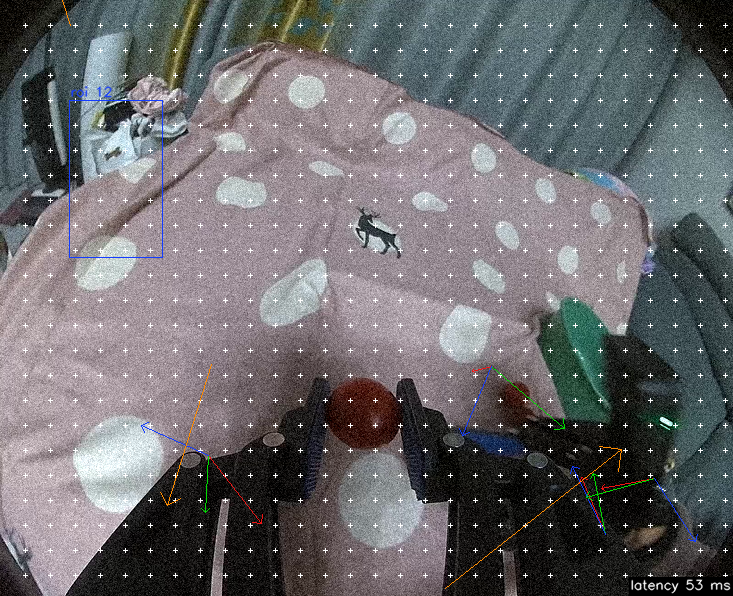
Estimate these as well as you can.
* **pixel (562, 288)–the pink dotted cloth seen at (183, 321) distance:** 72.1 centimeters.
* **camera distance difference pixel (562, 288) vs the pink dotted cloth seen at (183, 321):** 36.8 centimeters.
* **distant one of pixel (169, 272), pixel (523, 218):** Pixel (523, 218).
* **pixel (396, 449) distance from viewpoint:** 19.5 centimeters.
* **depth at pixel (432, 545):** 14.9 centimeters.
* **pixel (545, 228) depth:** 56.1 centimeters.
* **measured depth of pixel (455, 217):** 49.1 centimeters.
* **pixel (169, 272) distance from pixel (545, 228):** 72.8 centimeters.
